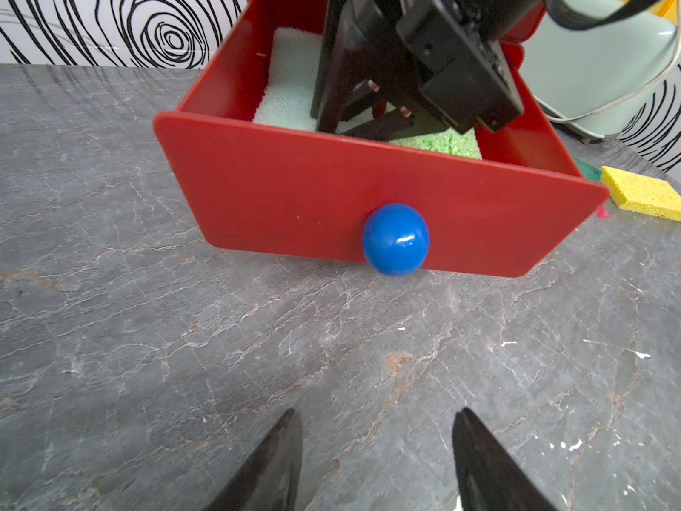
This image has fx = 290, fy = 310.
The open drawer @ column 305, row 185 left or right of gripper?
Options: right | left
left

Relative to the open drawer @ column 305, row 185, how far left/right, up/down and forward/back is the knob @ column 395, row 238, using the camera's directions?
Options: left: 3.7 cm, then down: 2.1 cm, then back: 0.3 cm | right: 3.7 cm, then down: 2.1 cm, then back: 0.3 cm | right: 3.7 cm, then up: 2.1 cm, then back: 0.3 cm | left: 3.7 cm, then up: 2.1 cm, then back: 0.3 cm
right: 3.7 cm, then down: 2.1 cm, then back: 0.3 cm

